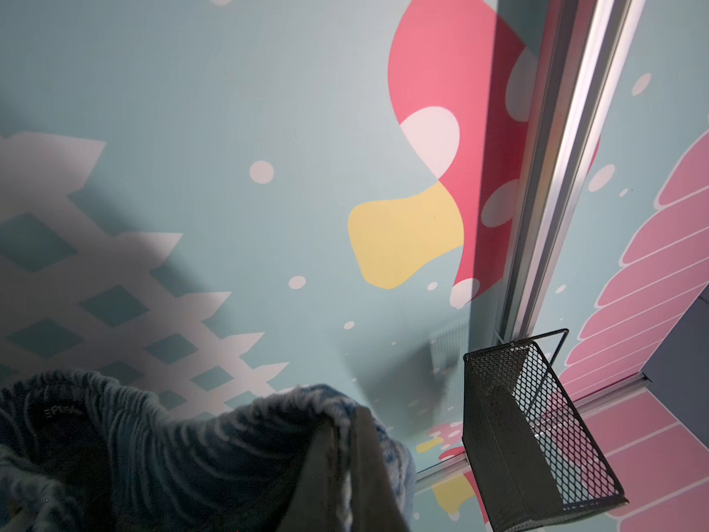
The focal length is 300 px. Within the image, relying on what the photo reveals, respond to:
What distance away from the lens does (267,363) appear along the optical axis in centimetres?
30.9

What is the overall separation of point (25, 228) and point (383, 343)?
320 millimetres

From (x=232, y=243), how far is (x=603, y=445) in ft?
3.504

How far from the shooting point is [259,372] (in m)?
0.312

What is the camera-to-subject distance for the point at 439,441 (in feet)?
2.396

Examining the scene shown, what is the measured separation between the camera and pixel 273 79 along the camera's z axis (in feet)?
0.496

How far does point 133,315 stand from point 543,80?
0.314m

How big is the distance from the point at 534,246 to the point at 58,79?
316mm

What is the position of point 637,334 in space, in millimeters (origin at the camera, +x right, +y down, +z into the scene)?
(639, 145, 708)

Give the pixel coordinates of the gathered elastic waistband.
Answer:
[118,437]

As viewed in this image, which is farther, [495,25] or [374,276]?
[374,276]

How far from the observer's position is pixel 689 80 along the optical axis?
0.262 m

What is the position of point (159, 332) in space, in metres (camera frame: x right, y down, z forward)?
(-0.156, 0.049, 0.231)

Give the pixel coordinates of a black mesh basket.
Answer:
(524, 437)

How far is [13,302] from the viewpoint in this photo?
0.176 metres

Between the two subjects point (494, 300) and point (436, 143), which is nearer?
point (436, 143)

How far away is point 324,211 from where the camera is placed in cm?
21.5

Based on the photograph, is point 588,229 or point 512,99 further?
point 588,229

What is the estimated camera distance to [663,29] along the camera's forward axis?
22.0 cm
